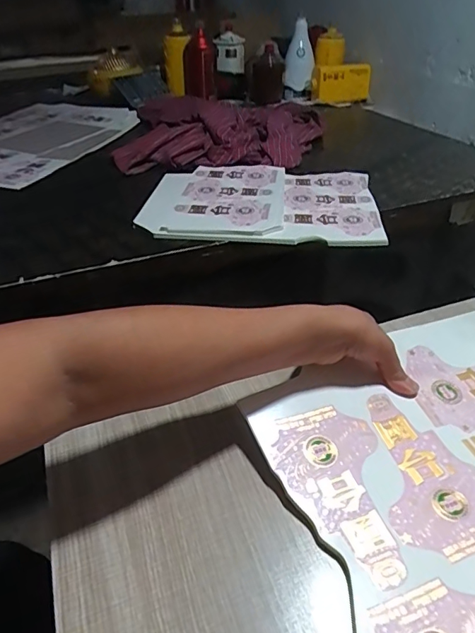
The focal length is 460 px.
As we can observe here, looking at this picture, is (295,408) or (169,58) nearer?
(295,408)

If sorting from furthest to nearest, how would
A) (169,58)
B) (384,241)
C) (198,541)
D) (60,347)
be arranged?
(169,58) > (384,241) > (198,541) > (60,347)

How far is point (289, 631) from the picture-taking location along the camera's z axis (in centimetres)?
29.8

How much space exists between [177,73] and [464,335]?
1203 mm

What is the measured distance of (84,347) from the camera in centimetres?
28.9

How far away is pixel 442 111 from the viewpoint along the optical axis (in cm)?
107.9

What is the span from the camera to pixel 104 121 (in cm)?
128.2

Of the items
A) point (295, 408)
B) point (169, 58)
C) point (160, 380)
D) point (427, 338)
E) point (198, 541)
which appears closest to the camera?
point (160, 380)

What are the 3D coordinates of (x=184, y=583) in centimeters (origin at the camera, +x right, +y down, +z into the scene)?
(-3.8, 18.9, 32.6)

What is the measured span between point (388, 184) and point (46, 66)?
1.321m

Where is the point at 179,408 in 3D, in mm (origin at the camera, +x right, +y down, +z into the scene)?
(-56, 89, 447)

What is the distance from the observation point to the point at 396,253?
101.4 cm

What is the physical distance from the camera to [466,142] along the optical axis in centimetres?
102.0

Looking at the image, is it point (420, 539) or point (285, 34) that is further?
point (285, 34)

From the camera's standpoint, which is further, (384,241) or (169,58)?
(169,58)

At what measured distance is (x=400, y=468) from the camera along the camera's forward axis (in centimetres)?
38.7

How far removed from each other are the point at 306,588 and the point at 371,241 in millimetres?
442

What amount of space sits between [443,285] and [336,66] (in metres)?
0.737

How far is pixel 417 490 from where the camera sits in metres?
0.372

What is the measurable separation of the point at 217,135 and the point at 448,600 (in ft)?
2.792

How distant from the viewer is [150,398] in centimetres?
32.6

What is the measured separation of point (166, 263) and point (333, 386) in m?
0.307

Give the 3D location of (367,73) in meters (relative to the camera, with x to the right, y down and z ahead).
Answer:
(0.373, -0.700, 1.324)
